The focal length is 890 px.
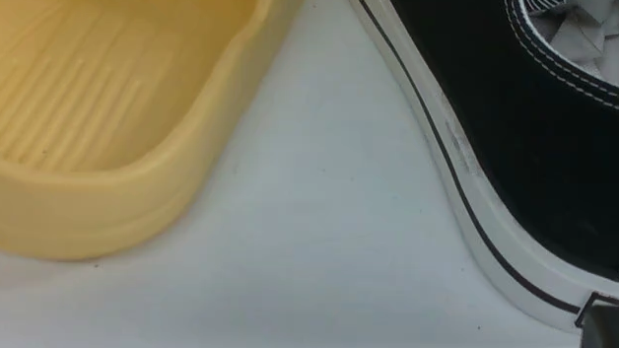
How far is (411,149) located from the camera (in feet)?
0.946

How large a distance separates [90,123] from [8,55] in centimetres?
3.5

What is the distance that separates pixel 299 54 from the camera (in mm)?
314

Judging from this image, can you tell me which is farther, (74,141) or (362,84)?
(362,84)

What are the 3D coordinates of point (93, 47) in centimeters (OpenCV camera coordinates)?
(-6.7, -3.9, 28.1)

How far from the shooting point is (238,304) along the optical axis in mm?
241

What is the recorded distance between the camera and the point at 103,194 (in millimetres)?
226

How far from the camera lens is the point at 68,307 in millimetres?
235

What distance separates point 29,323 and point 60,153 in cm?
4.7

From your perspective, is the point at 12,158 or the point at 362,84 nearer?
the point at 12,158

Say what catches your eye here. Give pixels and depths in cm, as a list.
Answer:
- sneakers (491, 16): 24.5 cm

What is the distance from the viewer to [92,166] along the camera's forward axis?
0.815 ft

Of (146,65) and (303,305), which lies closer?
(303,305)

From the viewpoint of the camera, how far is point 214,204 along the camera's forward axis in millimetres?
264

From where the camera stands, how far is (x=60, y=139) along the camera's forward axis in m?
0.253

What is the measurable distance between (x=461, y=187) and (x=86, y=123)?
0.111 meters

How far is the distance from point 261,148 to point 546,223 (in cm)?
9.4

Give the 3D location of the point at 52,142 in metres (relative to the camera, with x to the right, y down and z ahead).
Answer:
(-0.070, -0.009, 0.252)
